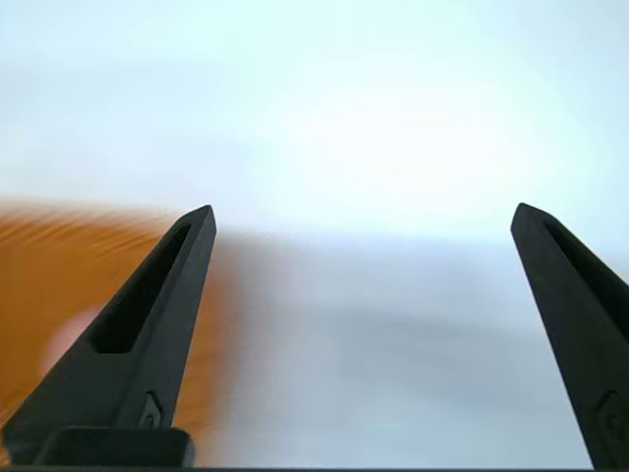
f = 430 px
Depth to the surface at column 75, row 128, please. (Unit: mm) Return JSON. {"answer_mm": 351}
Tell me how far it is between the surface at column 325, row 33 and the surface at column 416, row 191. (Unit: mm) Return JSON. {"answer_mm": 126}
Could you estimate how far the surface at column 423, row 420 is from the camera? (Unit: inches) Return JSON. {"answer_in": 11.2}
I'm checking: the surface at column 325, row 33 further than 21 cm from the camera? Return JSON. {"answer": true}
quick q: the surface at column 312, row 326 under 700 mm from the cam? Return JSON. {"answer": true}
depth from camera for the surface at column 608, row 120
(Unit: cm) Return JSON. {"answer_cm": 25.3}
